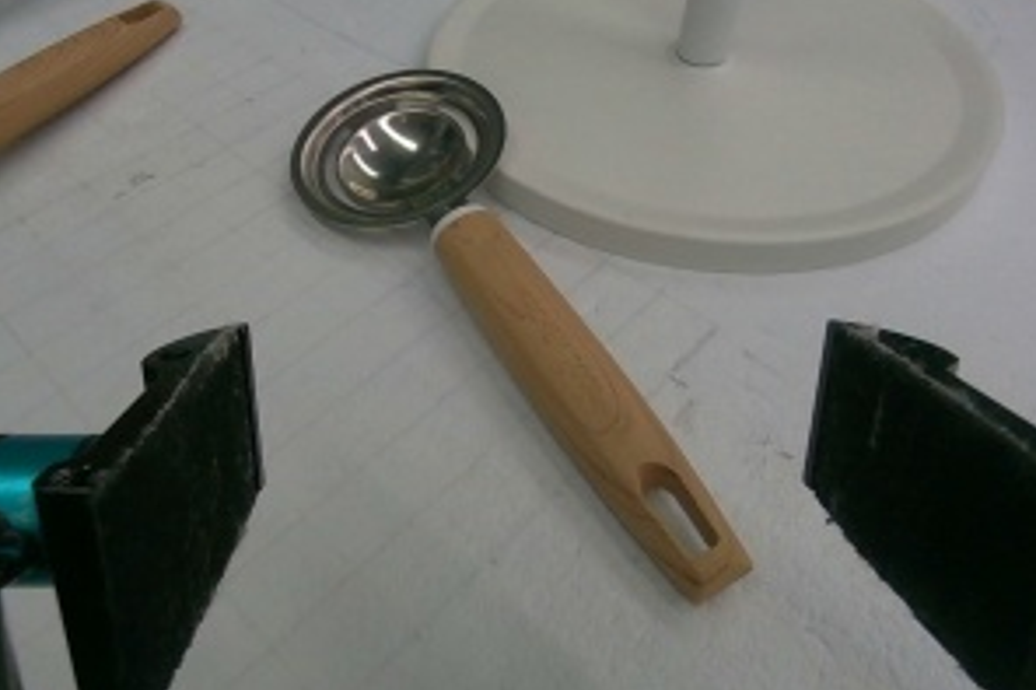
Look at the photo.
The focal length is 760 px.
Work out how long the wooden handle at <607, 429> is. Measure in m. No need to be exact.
0.12 m.
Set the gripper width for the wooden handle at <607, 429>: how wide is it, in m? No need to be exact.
0.02 m.
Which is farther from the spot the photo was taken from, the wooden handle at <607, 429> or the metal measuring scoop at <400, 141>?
The metal measuring scoop.
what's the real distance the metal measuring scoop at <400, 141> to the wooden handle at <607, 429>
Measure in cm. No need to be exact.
13 cm.
